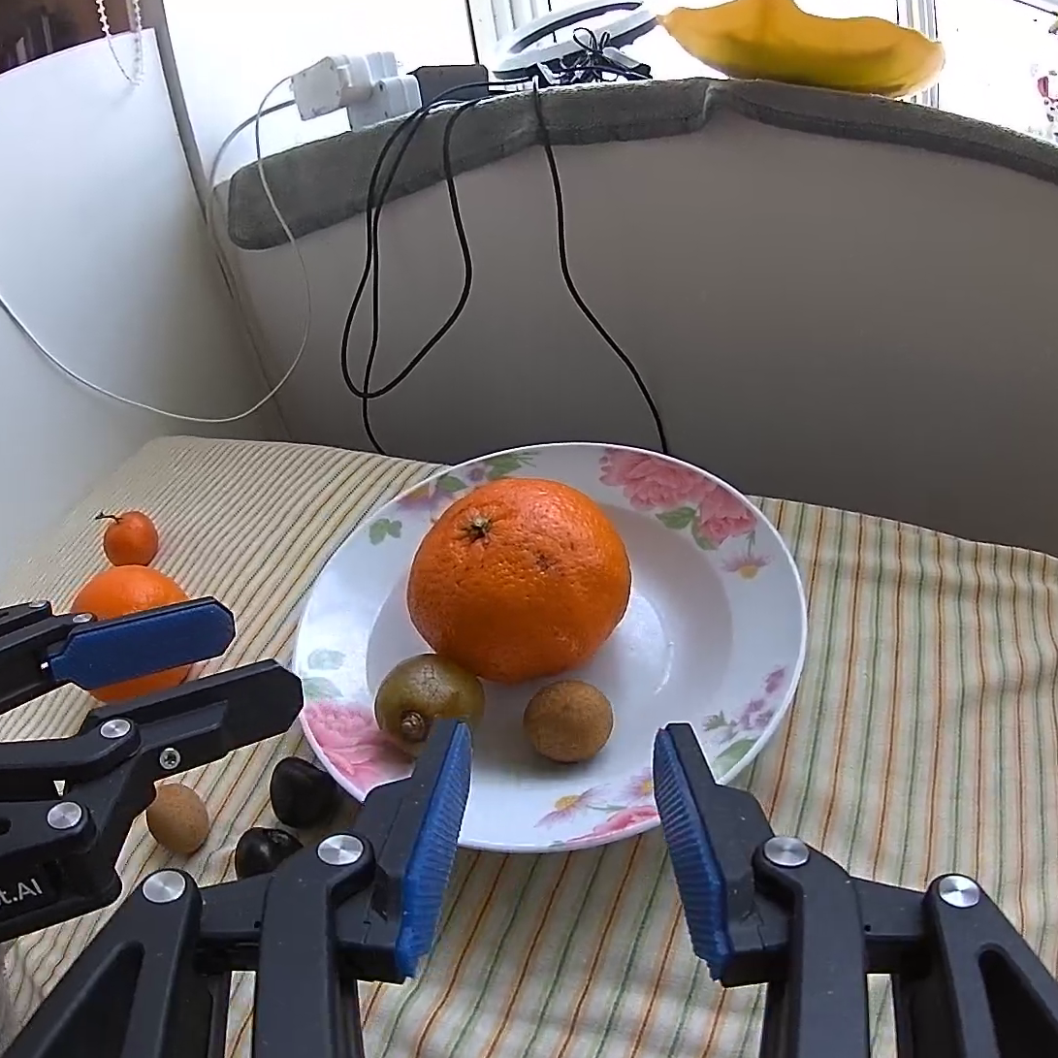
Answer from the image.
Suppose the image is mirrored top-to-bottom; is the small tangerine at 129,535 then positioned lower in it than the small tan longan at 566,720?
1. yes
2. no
1. yes
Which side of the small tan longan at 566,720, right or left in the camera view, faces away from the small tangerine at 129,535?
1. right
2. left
1. right
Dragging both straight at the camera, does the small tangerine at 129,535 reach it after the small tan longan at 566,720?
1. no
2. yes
2. yes
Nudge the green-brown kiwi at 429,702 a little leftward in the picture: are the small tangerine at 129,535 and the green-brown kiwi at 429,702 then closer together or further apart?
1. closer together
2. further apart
1. closer together
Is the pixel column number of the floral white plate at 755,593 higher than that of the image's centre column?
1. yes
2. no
1. yes
